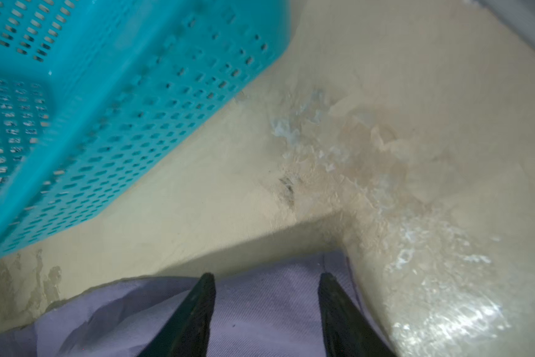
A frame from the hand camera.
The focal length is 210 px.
Image up/down needed from the gripper's centerline for the basket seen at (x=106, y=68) = up
axial distance tip to the basket = 9 millimetres
the basket lateral position vs fingertips = left: 48 millimetres
measured fingertip distance to the cloth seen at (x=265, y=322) = 63 millimetres
